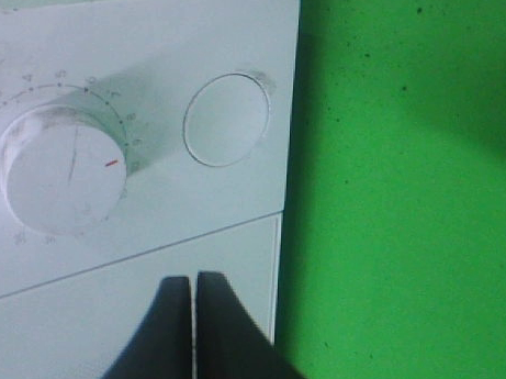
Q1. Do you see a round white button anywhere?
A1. yes

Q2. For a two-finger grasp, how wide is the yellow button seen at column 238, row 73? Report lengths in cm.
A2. no yellow button in this image

